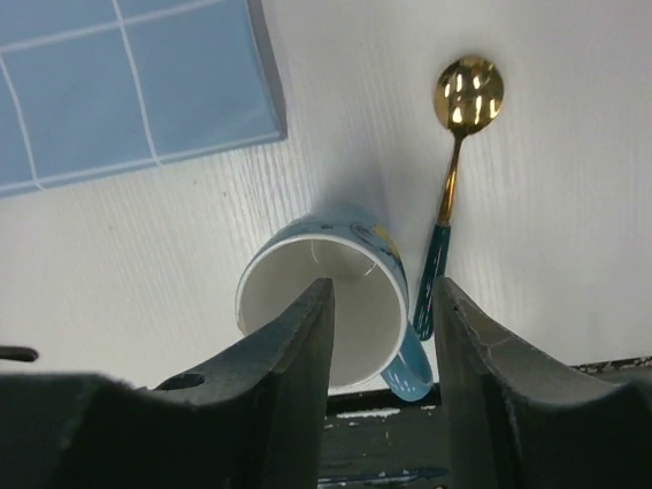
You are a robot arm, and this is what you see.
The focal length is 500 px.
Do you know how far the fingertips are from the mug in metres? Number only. 0.070
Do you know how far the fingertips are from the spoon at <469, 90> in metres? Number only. 0.171
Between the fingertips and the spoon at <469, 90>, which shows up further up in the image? the spoon at <469, 90>
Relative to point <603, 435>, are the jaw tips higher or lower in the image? higher
